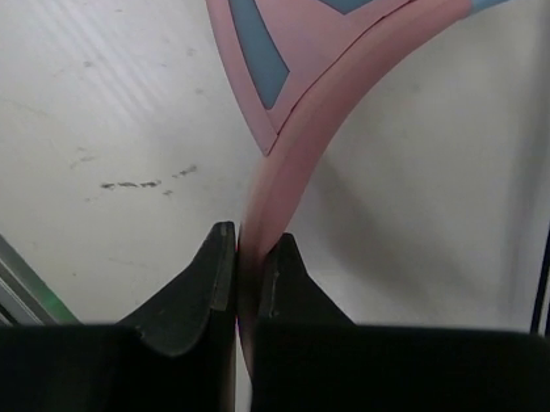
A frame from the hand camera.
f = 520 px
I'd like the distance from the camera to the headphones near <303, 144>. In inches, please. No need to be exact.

5 inches.

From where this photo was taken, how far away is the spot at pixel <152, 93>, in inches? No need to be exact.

7 inches.

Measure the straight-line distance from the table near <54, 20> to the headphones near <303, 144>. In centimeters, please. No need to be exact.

11 centimeters.

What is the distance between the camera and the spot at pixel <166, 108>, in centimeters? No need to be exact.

19 centimeters.

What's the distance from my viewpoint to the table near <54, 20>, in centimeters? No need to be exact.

18 centimeters.

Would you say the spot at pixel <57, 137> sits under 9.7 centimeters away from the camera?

No.

